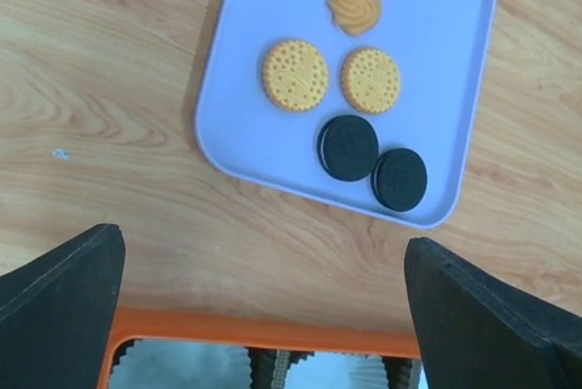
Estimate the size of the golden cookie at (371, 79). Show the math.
True span ≈ 4.6 cm
Endpoints: (371, 49), (371, 113)
Span in pixels = 113 - 49 = 64 px
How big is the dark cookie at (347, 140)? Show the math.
True span ≈ 4.5 cm
Endpoints: (347, 115), (347, 181)
Span in pixels = 181 - 115 = 66 px
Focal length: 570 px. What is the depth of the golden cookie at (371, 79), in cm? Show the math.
Distance from the camera = focal length · true span / span in pixels = 570 · 4.6 / 64 = 41.0 cm
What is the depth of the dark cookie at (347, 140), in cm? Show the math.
Distance from the camera = focal length · true span / span in pixels = 570 · 4.5 / 66 = 38.9 cm
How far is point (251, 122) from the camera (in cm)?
37.4
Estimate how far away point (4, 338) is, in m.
0.084
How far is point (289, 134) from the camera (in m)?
0.385
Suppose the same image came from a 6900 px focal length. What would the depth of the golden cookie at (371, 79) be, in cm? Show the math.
Distance from the camera = focal length · true span / span in pixels = 6900 · 4.6 / 64 = 495.9 cm
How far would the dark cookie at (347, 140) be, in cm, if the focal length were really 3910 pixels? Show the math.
Distance from the camera = focal length · true span / span in pixels = 3910 · 4.5 / 66 = 266.6 cm
